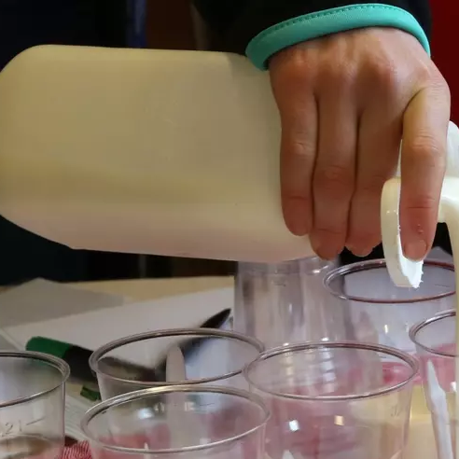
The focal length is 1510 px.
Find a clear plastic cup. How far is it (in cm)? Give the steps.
Position in the image: (153, 358)
Endpoints: (91, 368), (263, 349)
Span in the image = sqrt((263 - 91)^2 + (368 - 349)^2) = 173 px
Actual span: about 7.4 cm
Distance = focal length * actual span / span in the image = 1510 * 7.4 / 173 = 64.6 cm
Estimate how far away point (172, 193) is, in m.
0.64
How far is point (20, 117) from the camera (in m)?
0.66
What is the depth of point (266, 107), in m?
0.63
